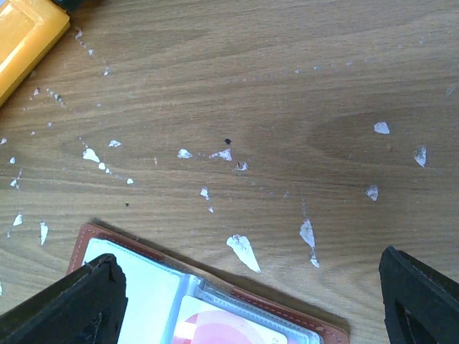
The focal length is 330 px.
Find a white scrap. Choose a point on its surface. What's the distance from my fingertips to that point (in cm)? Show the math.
Where the fingertips would meet: at (252, 271), depth ≈ 9.6 cm
White scrap: at (239, 243), depth ≈ 17.1 cm
Forward = object depth − fingertip depth = 17.1 − 9.6 = 7.5 cm
Right of the fingertips ≈ -0.7 cm
Down from the fingertips ≈ 1.1 cm
Straight-line distance = √(forward² + right² + down²) = √(7.5² + (-0.7)² + 1.1²) = 7.6 cm
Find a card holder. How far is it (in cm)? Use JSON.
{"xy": [186, 313], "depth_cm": 15.8}
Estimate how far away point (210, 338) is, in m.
0.153
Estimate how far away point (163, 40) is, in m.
0.203
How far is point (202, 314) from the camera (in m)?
0.156
